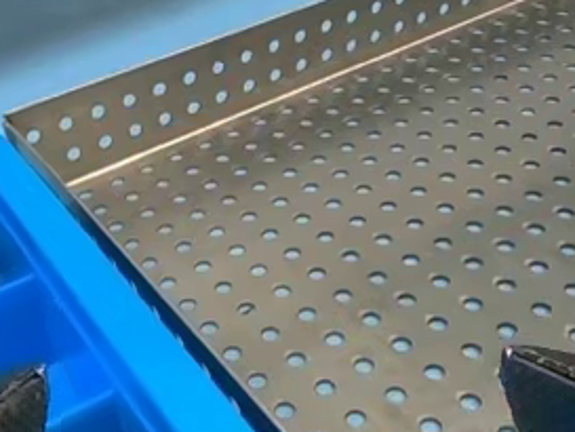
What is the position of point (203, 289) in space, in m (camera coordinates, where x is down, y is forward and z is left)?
(0.026, 0.288, 0.030)

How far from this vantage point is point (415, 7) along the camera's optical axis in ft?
1.394

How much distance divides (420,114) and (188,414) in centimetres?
23.6

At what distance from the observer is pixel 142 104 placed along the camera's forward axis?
0.359 m

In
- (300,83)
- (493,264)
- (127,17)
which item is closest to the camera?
(493,264)

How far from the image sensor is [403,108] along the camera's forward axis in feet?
1.263

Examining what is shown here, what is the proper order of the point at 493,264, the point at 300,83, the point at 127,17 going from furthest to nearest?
the point at 127,17 > the point at 300,83 > the point at 493,264

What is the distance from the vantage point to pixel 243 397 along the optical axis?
0.214 metres

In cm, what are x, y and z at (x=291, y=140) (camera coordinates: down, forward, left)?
(-3.3, 37.0, -0.1)

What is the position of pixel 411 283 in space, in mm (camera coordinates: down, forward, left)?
(24, 291, -42)

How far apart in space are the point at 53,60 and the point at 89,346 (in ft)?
0.942

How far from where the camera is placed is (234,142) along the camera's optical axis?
1.211 ft

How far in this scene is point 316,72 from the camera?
404 millimetres

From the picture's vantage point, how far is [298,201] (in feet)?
1.094

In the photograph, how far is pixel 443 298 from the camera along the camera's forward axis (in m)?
0.283

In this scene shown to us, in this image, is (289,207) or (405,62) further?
(405,62)

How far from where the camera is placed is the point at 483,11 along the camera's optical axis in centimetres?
45.1

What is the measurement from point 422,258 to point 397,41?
15.9 centimetres

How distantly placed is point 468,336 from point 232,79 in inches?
6.71

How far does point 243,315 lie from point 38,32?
285 millimetres

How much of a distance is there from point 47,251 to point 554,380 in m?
0.161

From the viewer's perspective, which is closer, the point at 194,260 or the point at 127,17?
the point at 194,260

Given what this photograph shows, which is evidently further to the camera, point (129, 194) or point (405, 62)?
point (405, 62)
